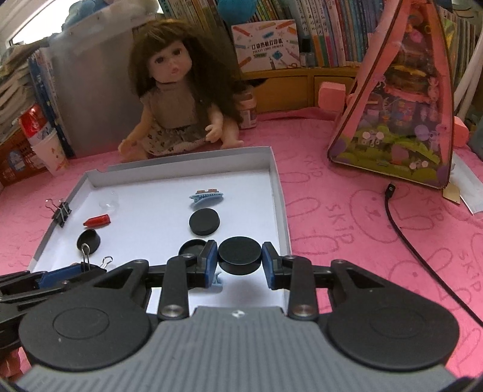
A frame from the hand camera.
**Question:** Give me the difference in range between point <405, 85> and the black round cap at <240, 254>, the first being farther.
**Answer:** 4.5 cm

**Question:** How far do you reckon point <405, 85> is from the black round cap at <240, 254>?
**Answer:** 25.4 cm

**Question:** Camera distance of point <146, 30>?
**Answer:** 24.5 cm

